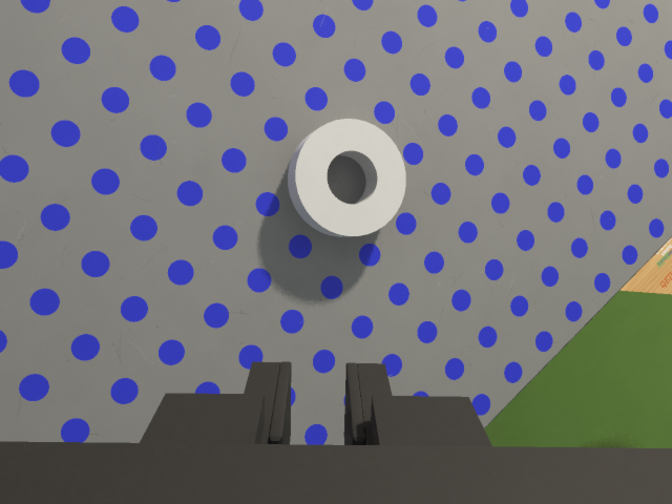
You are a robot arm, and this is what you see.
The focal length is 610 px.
[request] Can you tell how far the spot at (533, 164) is from the camera? Round it.
[reply] 42 centimeters
[request] Relative to the camera, is the spot at (528, 310) farther off than the spot at (53, 205)?
[reply] yes
[request] How far from the camera would you say the spot at (595, 298) is? Round it.
[reply] 44 centimeters
